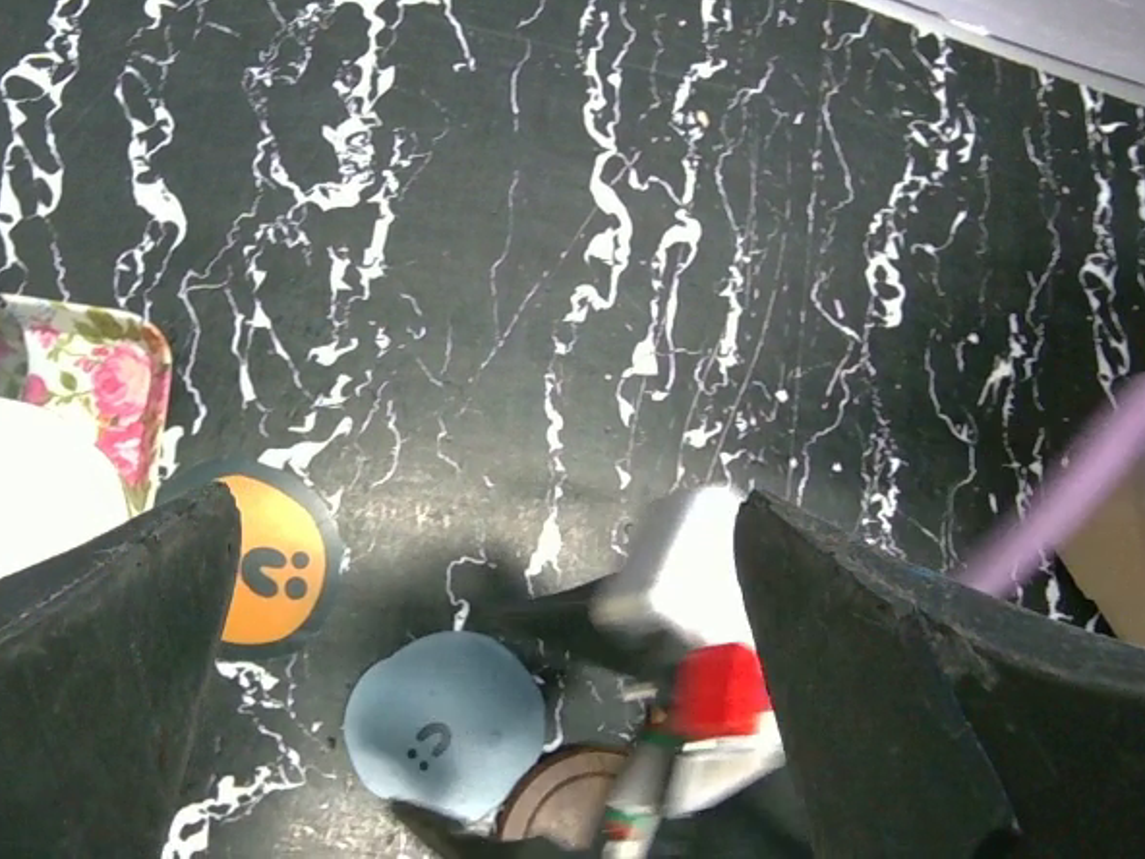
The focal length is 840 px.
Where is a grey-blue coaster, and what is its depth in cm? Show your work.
Pixel: (447, 714)
Edge pixels: (353, 693), (540, 748)
Size in the image = sqrt((540 - 353)**2 + (748 - 693)**2) = 195 px
Real size ~ 8.9 cm
Depth = focal length * real size / size in the image = 840 * 8.9 / 195 = 38.3 cm
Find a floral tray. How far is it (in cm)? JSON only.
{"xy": [99, 355], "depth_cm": 36.0}
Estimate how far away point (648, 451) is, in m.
0.421
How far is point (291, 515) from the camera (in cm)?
37.1
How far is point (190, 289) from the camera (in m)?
0.378
